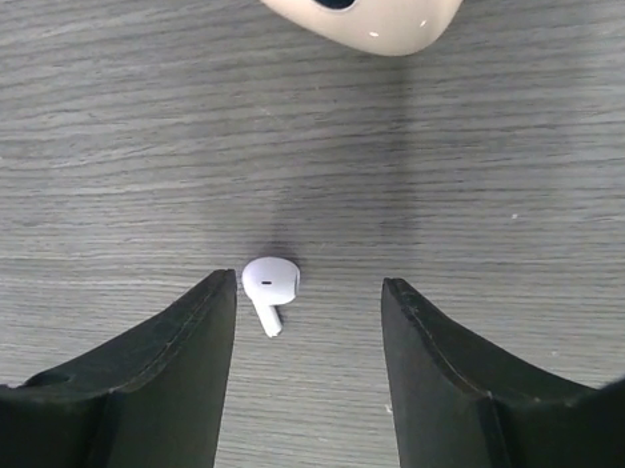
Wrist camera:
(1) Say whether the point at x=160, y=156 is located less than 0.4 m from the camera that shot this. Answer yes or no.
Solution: yes
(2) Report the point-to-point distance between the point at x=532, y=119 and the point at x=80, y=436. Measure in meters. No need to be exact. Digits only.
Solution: 0.12
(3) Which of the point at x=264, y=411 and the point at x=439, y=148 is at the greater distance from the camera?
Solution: point at x=264, y=411
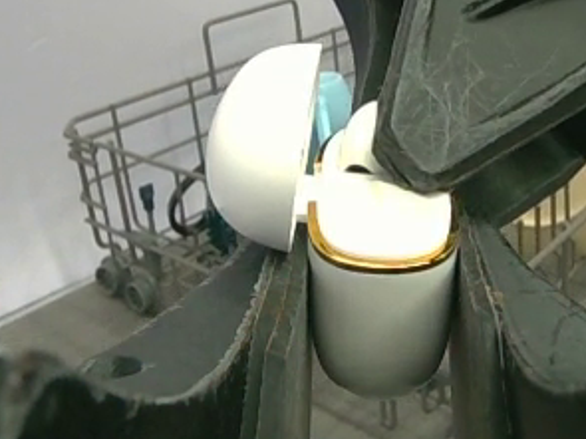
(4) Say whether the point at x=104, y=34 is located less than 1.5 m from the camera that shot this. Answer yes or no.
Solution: yes
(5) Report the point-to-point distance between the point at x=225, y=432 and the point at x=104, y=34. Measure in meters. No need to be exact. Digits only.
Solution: 0.72
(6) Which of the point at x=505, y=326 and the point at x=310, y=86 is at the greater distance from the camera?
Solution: point at x=310, y=86
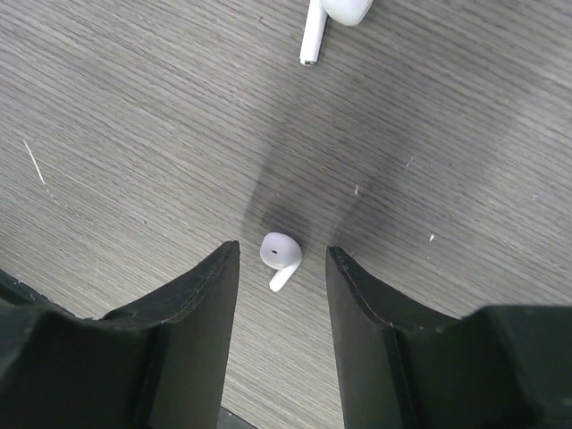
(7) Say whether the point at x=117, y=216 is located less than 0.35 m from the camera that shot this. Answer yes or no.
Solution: yes
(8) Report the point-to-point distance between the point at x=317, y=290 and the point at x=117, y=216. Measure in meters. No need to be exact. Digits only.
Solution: 0.11
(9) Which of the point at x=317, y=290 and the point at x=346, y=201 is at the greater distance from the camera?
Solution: point at x=317, y=290
